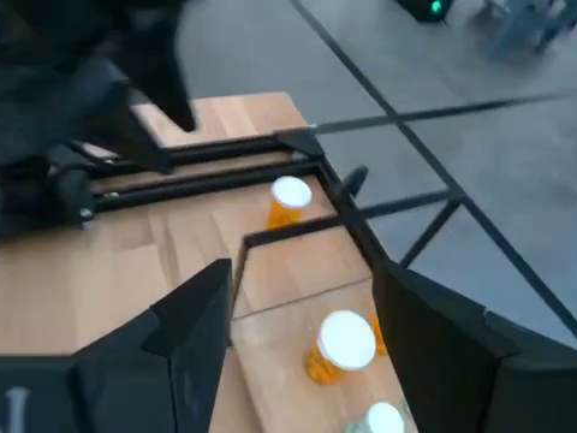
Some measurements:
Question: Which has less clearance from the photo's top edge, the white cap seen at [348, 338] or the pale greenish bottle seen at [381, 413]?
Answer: the white cap

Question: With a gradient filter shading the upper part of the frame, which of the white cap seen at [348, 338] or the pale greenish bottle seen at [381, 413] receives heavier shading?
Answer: the white cap

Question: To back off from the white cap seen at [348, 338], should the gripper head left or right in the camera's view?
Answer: left

